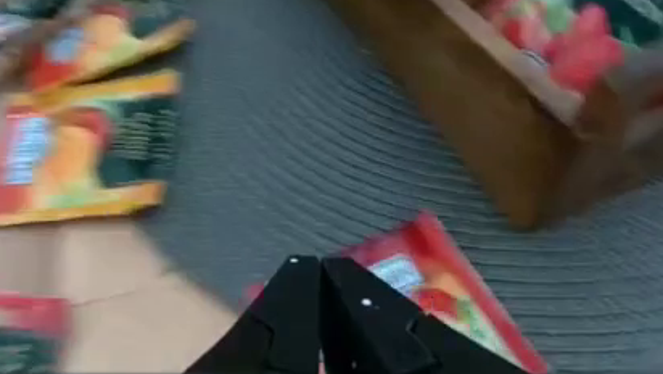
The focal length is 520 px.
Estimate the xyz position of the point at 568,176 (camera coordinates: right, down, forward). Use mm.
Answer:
(66, -3, 156)

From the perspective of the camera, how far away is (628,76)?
5.31 inches

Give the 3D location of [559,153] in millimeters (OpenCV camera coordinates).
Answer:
(62, -9, 152)

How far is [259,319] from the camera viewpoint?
7.4 centimetres

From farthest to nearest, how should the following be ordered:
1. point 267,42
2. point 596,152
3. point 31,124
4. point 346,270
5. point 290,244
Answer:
point 267,42
point 31,124
point 290,244
point 596,152
point 346,270

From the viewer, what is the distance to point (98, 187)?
0.597 feet

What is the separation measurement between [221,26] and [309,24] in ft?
0.136

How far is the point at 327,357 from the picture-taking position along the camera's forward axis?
0.305 ft

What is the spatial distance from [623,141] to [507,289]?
5.2 cm

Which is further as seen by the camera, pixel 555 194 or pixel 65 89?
pixel 65 89

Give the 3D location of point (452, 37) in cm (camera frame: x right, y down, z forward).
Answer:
(3.8, -4.7, 17.1)

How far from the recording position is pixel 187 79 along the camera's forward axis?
0.220 meters

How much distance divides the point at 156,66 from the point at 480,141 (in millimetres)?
139

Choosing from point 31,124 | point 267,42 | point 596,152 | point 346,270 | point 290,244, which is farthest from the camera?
point 267,42

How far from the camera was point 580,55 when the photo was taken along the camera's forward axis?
169 mm

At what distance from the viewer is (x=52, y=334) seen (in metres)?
0.152

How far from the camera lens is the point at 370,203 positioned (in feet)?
0.599

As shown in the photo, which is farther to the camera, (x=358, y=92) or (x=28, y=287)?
(x=358, y=92)

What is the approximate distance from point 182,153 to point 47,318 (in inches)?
2.95

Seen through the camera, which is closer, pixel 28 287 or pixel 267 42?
pixel 28 287

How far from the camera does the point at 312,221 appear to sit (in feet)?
0.585

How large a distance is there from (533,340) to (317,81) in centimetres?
12.4

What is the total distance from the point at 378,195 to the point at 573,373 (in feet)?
0.250
